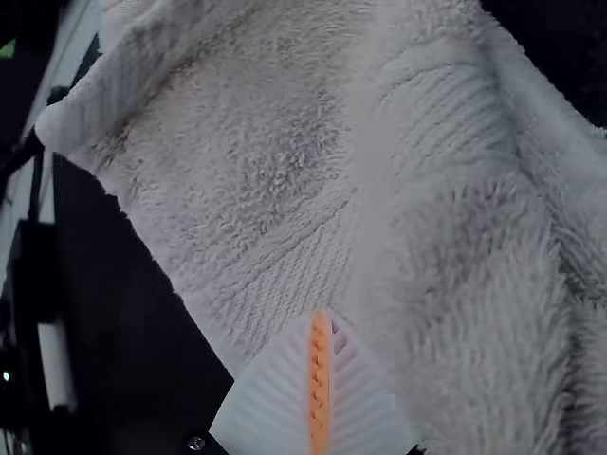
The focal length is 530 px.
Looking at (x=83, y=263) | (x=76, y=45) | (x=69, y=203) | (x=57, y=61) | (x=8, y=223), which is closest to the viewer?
(x=83, y=263)

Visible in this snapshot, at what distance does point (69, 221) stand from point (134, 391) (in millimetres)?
168

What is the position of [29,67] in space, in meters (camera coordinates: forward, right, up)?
(0.646, -0.427, 0.258)

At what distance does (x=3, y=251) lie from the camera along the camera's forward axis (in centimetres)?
75.7

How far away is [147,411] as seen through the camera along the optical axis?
8.72 inches

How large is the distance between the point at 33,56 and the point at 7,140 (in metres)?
0.172

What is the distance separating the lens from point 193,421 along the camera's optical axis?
189 mm

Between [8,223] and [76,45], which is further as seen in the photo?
[8,223]

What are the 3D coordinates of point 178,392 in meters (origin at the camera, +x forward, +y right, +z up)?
(0.199, -0.053, -0.063)

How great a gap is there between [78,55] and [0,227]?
0.500 m

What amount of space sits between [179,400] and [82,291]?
148 millimetres

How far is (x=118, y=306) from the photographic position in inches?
10.05

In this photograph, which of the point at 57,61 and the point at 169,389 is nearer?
the point at 169,389

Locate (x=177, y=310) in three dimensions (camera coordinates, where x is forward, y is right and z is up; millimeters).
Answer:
(204, -53, -29)

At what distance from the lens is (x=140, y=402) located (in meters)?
0.227

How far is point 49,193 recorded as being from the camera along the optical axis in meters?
0.469

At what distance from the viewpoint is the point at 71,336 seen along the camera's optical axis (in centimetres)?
32.0

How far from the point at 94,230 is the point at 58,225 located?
99 mm

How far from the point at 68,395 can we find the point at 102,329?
0.084 metres

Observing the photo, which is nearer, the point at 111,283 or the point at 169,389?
the point at 169,389

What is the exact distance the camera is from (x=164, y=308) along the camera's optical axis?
0.213 meters

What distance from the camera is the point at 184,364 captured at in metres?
0.197

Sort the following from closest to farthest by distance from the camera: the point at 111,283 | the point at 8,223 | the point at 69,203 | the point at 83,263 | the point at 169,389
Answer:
the point at 169,389
the point at 111,283
the point at 83,263
the point at 69,203
the point at 8,223
